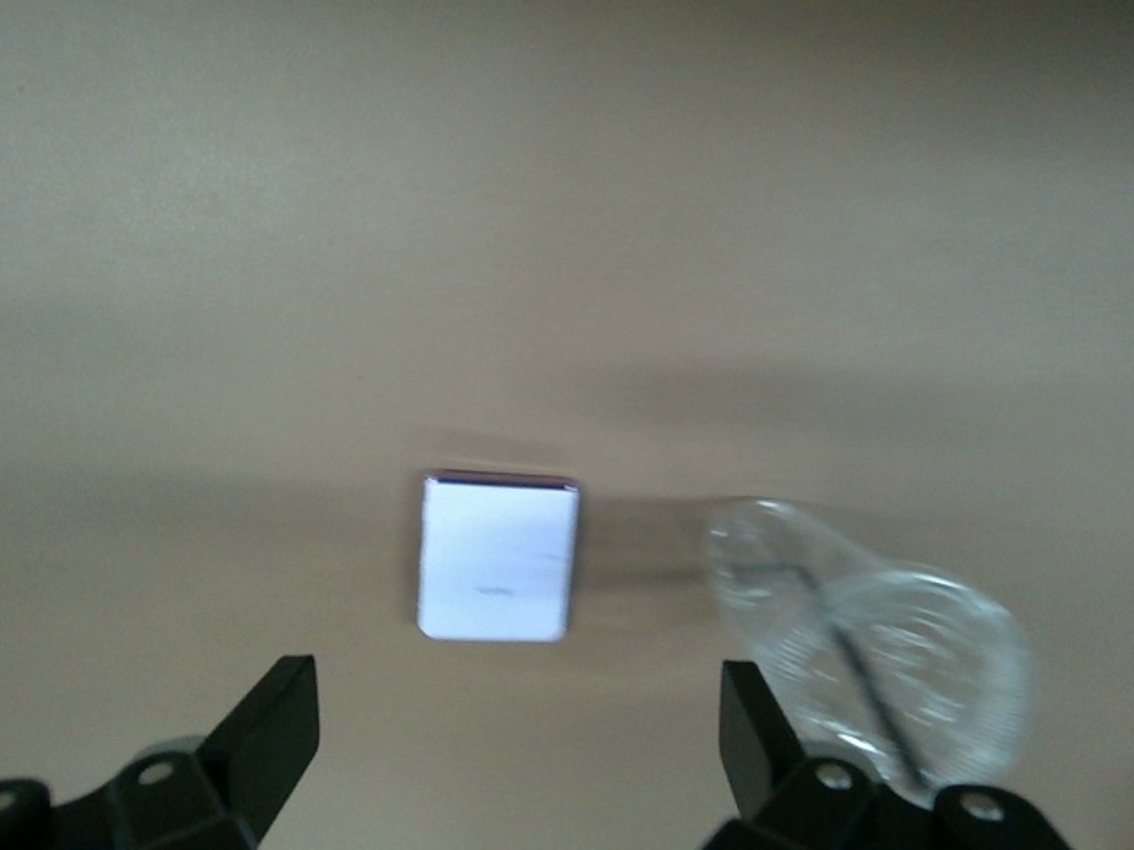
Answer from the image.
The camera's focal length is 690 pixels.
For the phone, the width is 7.7 centimetres.
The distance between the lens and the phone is 35.2 centimetres.
